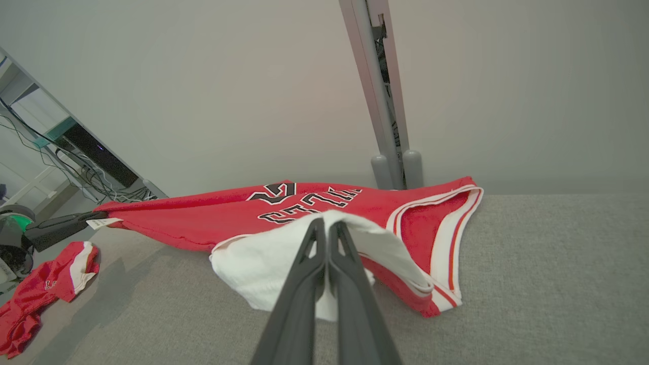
Euclidean distance the surface at (547,159) to the surface at (468,27) = 26 cm.
Euclidean distance the surface at (130,349) to the surface at (461,338) = 39 cm.
Euclidean distance the surface at (600,159) to the surface at (586,58) = 18 cm.
the surface at (468,27) z-depth = 30 cm.
closer to camera (the surface at (130,349) vs the surface at (547,159)) = The surface at (130,349).
depth at the surface at (586,58) = 28 cm.
the surface at (600,159) z distance from camera = 37 cm.
